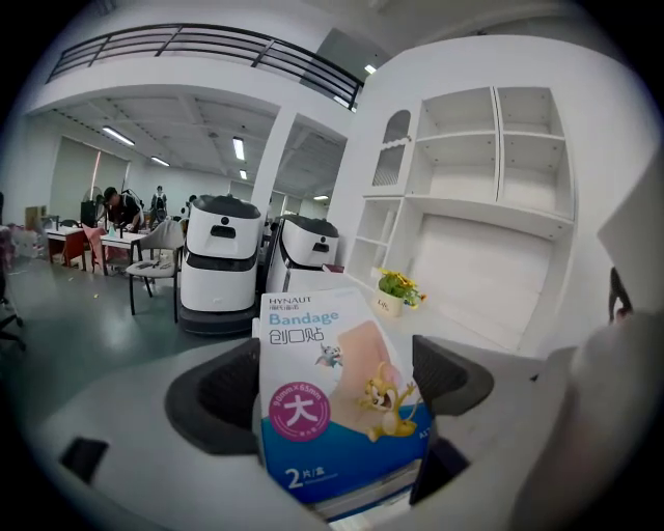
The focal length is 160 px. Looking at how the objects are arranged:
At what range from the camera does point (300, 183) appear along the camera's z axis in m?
4.391

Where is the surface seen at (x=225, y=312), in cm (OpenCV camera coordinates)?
(-85.0, 39.0, 104.1)

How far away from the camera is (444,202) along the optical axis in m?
0.577

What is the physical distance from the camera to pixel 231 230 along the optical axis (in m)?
0.946

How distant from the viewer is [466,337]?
49.0 centimetres

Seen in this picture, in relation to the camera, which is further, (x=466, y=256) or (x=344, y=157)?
(x=344, y=157)

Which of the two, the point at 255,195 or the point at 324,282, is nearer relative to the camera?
the point at 324,282

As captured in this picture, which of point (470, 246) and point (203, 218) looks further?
point (203, 218)

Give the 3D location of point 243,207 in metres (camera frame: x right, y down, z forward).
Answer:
(-0.647, -0.387, 0.979)

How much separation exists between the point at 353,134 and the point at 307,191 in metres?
3.196

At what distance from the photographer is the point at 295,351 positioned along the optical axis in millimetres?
85

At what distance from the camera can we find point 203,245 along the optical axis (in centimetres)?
85.8

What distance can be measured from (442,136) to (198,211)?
144.2 centimetres

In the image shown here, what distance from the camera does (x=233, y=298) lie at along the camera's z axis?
3.465 feet

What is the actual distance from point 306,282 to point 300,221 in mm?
753

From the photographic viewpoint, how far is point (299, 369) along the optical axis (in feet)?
0.252

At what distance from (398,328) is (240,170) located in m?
5.359

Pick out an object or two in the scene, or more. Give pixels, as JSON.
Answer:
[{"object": "box", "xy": [335, 399]}]
